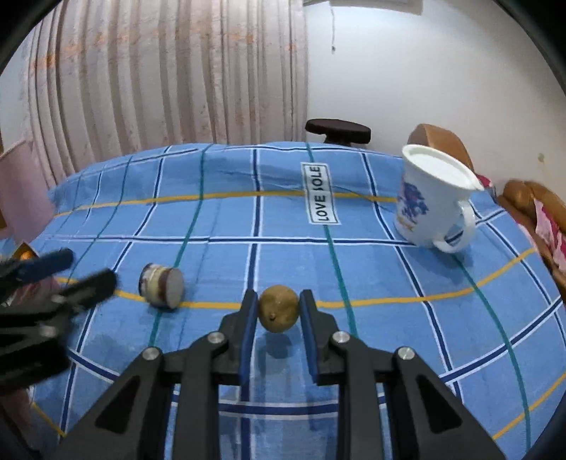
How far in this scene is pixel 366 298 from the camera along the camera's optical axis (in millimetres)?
164

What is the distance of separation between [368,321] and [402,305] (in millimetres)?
38

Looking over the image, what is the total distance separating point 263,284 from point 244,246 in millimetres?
51

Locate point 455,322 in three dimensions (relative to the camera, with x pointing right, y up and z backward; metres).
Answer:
(0.161, -0.072, -0.135)

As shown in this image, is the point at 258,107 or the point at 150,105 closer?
the point at 150,105

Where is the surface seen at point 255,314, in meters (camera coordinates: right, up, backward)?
(-0.011, -0.038, -0.109)

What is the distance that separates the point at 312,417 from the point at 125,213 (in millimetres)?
332

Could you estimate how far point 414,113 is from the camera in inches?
61.96

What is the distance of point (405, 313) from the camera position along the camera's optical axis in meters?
0.149

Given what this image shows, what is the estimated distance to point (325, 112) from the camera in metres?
2.078

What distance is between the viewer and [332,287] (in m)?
0.173

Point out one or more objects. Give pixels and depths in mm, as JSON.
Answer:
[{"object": "round brown fruit", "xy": [278, 309], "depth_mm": 116}]

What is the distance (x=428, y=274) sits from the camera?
181mm

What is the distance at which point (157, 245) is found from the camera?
0.215 m

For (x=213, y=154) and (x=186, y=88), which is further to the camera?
(x=186, y=88)

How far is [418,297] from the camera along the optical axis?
161 millimetres

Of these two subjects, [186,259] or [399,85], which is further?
[399,85]

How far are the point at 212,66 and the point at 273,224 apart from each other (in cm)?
141.0
